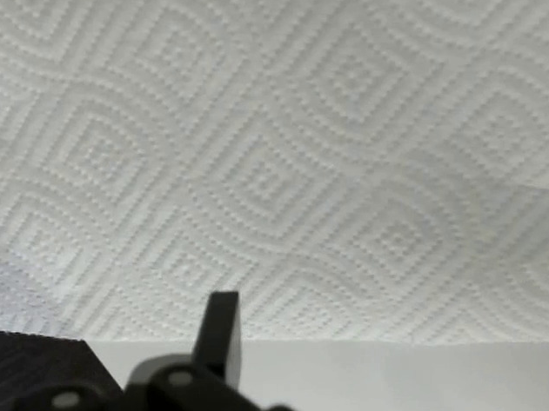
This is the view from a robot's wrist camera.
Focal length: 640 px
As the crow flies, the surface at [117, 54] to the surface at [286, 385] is 5.9 in.
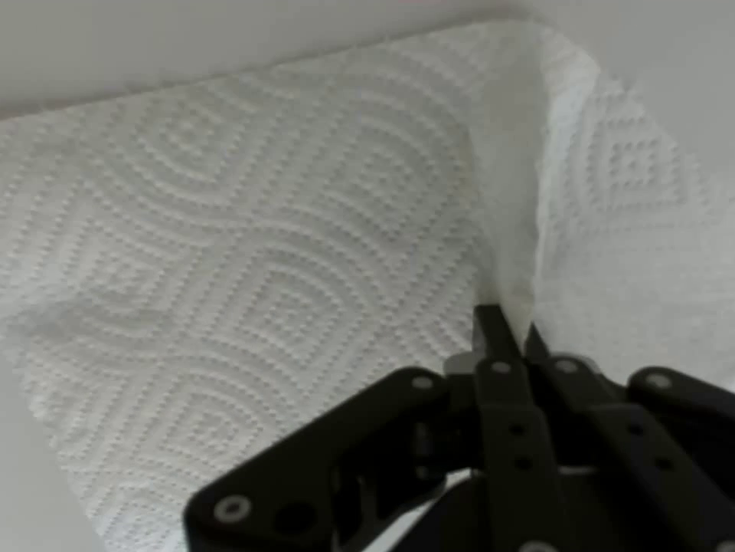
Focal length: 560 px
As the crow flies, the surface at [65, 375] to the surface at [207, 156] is 3.4 in.
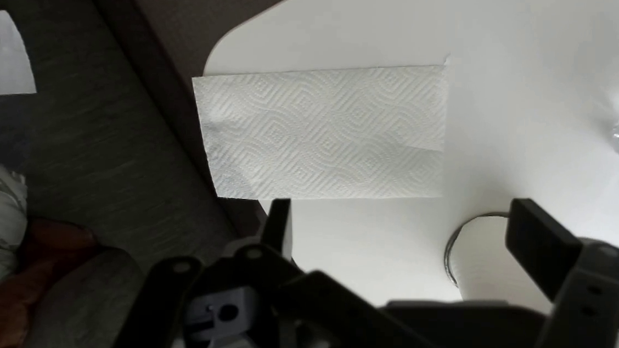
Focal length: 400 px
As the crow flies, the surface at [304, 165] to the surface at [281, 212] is 13.3 in.
